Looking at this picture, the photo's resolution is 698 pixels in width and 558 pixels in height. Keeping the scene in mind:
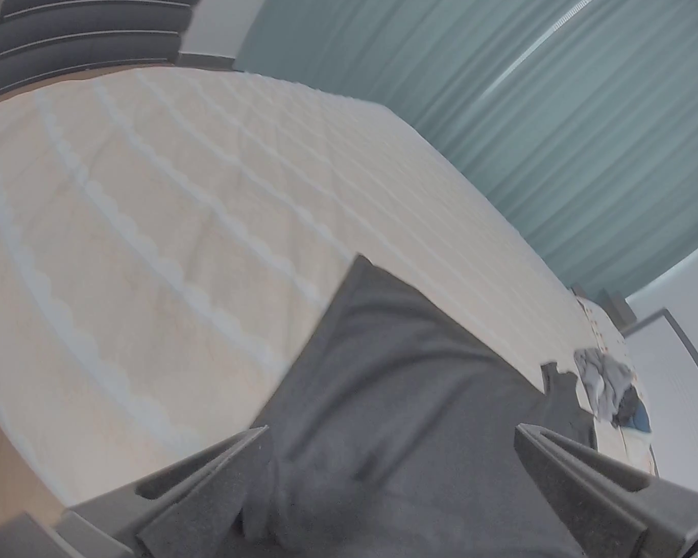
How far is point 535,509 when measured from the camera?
18.2cm

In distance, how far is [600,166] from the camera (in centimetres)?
104.0

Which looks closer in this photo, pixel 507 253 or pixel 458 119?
pixel 507 253

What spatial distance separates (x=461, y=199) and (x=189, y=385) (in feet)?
2.92

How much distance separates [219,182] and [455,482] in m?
0.36

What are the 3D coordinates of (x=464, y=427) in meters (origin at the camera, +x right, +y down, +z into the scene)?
(0.111, 0.146, 0.219)

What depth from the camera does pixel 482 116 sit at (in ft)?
4.10

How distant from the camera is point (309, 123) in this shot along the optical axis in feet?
1.64

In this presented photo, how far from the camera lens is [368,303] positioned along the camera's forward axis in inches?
10.29

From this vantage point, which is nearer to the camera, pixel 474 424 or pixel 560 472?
pixel 560 472

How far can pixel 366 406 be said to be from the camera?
18.8cm

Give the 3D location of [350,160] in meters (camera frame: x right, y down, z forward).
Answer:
(-0.002, -0.225, 0.486)

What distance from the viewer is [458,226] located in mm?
603

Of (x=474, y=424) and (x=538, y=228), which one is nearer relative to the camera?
(x=474, y=424)

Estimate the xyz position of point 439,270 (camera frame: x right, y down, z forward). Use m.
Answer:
(0.141, -0.015, 0.401)

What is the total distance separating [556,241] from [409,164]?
131.6cm

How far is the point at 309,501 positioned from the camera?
12.7 cm

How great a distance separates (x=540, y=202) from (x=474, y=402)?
158.0 cm

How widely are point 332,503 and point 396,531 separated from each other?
0.05 meters

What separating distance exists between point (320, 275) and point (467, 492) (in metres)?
0.24

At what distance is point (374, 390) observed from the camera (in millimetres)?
200

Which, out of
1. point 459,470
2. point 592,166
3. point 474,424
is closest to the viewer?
point 459,470

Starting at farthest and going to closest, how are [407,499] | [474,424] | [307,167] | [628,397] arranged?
[628,397]
[307,167]
[474,424]
[407,499]
